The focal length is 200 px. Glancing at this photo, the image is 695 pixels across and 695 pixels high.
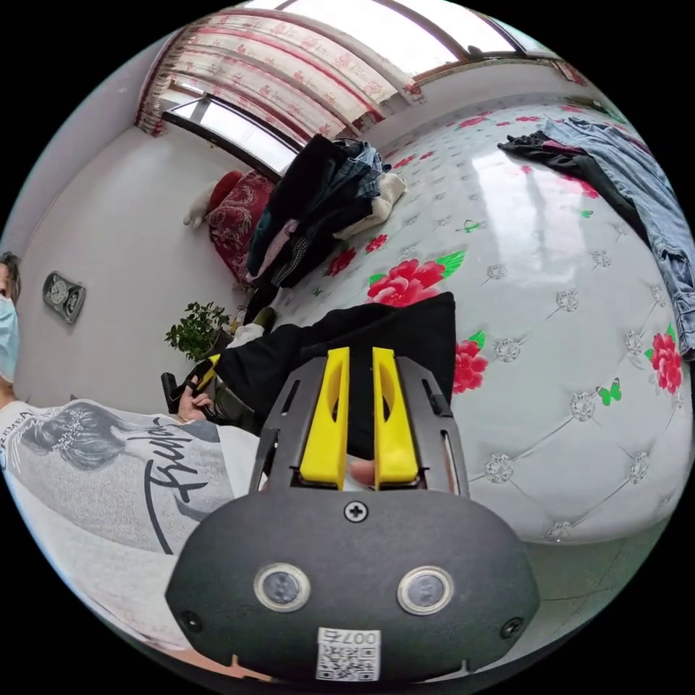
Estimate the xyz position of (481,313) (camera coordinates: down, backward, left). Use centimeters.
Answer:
(-6.0, -25.6, -19.6)

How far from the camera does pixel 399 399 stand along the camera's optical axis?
0.08m

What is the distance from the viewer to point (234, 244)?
3.968 ft

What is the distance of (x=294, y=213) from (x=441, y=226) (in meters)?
0.50

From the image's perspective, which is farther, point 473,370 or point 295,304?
point 295,304

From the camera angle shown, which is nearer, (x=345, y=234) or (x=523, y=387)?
(x=523, y=387)

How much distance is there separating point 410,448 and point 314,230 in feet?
2.58

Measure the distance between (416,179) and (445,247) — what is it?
1.657 feet

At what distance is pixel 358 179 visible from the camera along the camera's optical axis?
492mm

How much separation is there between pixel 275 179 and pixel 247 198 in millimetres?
286

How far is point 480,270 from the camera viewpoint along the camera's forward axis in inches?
10.98

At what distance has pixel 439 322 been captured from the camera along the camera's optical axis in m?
0.28

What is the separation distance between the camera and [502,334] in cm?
22.3

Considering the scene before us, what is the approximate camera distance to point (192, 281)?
1.18 meters

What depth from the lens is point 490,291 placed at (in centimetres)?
25.5

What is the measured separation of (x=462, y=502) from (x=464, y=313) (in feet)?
0.96

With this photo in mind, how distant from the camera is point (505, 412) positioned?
18.6 centimetres

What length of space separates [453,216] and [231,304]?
5.092ft

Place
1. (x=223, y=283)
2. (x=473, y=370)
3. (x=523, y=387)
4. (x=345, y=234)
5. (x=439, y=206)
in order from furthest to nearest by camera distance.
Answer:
(x=223, y=283)
(x=345, y=234)
(x=439, y=206)
(x=473, y=370)
(x=523, y=387)

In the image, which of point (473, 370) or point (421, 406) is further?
point (473, 370)

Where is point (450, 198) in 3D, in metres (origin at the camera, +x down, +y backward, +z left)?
(-0.418, -0.406, -0.278)

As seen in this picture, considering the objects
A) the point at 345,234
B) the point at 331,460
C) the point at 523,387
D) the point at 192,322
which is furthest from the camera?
the point at 192,322

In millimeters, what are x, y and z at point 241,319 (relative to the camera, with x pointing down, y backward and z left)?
(-236, -1260, 715)
